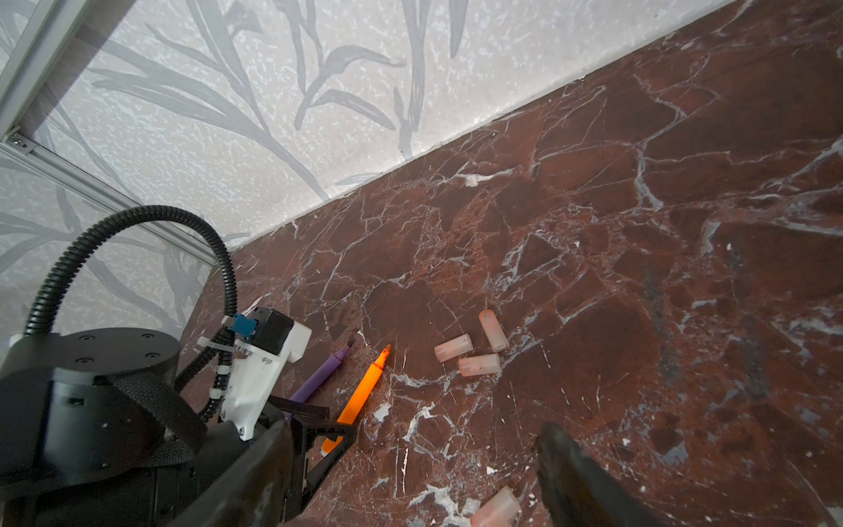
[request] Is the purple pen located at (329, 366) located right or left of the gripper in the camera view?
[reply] left
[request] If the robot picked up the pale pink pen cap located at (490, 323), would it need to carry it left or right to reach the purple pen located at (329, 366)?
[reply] left
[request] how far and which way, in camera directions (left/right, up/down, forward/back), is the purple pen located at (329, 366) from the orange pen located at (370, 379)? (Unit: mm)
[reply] left: 55 mm, up: 0 mm, forward: 39 mm
